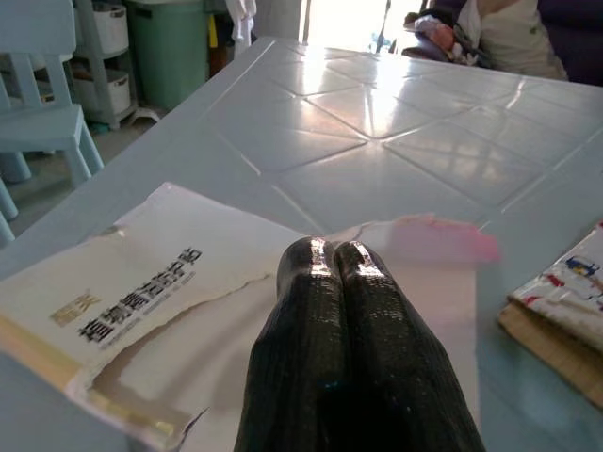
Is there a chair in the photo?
Yes, there is a light blue chair on the left.
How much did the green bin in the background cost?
The photo doesn't show what the green bin cost, so I can't tell.
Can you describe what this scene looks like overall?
A closed, glossy black gripper reaches over a shiny grey-blue table with pieces of torn paper or card on it. One piece has printed Chinese characters, and another item with a colourful printed surface lies at the right edge. In the background are a light blue chair, a green bin, shelves with white containers and a bright opening.
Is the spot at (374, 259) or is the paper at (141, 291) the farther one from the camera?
The paper at (141, 291).
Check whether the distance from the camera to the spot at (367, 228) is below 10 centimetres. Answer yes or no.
No.
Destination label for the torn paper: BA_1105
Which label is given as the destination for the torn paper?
The destination label is BA_1105.
